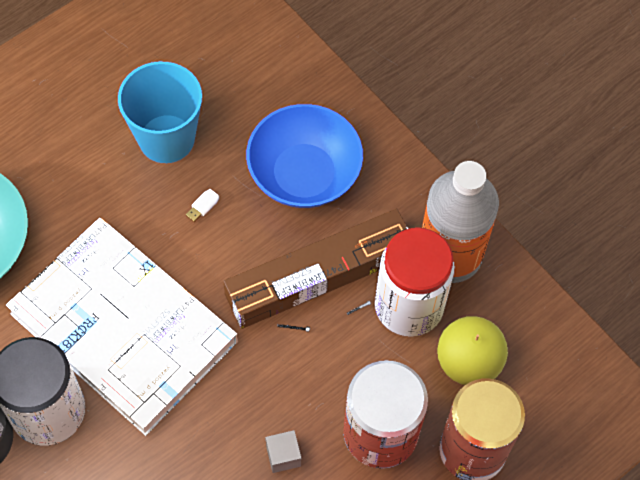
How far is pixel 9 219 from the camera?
1410mm

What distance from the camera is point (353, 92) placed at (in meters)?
1.506

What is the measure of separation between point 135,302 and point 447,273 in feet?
1.050

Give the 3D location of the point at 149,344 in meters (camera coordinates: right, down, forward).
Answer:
(-0.170, 0.104, 1.346)

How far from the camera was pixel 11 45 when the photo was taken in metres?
1.524

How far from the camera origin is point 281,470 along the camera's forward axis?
131.7 centimetres

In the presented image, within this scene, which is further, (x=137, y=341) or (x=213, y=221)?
(x=213, y=221)

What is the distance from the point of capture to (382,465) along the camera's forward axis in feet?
4.290

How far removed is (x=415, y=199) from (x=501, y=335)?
0.650 feet

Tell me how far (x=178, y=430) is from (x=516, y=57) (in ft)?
4.339

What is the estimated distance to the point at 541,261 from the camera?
2272mm

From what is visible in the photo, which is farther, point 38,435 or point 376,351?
point 376,351

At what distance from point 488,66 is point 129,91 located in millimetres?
1147

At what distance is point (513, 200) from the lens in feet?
7.613

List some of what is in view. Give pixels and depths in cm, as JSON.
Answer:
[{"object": "box", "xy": [311, 270], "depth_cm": 137.0}, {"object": "jar", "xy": [414, 281], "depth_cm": 127.7}]

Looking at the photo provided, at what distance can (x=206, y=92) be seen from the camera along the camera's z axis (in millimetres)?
1502

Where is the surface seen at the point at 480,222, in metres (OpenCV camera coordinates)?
(0.154, -0.017, 1.297)

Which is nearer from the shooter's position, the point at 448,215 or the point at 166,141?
the point at 448,215
